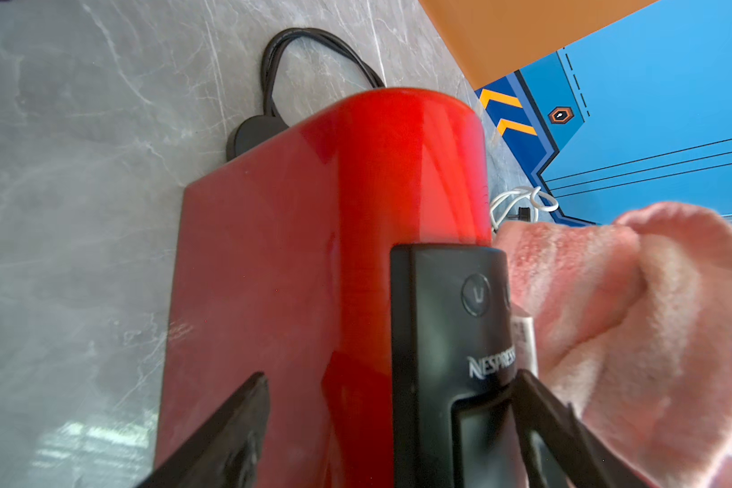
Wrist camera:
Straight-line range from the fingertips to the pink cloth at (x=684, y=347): 4 inches.
